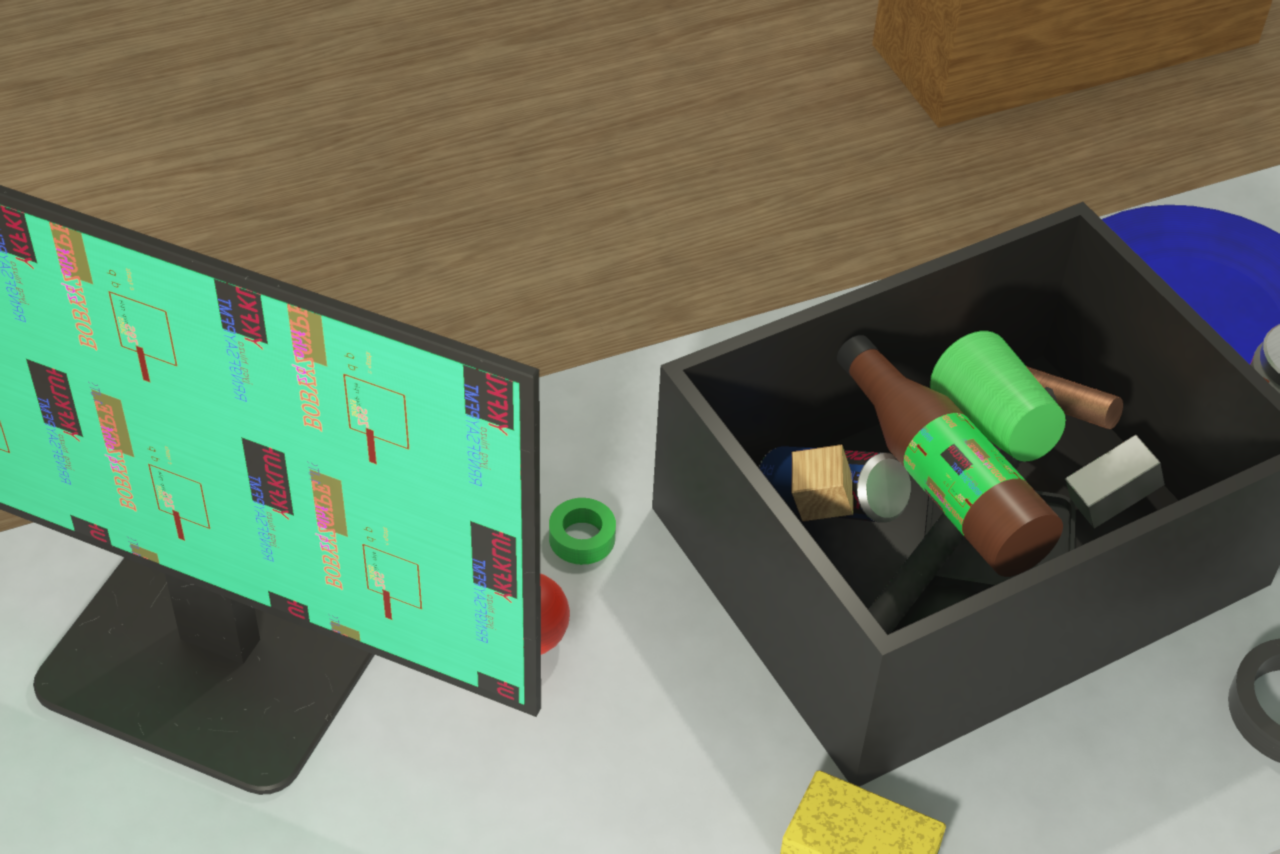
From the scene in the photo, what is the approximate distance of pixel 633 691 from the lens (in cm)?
151.9

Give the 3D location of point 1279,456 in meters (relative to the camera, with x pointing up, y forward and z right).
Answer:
(-0.022, 1.471, 0.468)

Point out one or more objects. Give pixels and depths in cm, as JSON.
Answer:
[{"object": "cup", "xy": [999, 395], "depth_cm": 149.3}, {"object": "bottle", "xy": [955, 464], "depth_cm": 146.3}]

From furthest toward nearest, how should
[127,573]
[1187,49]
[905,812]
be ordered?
1. [1187,49]
2. [127,573]
3. [905,812]

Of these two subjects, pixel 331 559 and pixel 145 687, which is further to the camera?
pixel 145 687

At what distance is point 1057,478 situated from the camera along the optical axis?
1.67 m

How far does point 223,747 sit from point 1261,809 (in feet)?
2.49

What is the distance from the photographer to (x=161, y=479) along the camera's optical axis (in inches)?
53.29

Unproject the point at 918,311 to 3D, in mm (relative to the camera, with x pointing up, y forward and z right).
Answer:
(93, 1616, 224)

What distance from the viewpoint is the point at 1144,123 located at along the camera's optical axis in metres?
3.19

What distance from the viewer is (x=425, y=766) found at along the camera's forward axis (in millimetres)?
1469

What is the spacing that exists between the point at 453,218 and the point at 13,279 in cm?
174.8

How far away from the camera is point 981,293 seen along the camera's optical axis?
5.396ft

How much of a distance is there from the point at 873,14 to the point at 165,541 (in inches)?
87.12

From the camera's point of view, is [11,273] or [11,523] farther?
[11,523]

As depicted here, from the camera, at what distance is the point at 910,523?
1.63 meters

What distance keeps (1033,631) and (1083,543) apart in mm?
209

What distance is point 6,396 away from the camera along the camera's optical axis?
1.36m
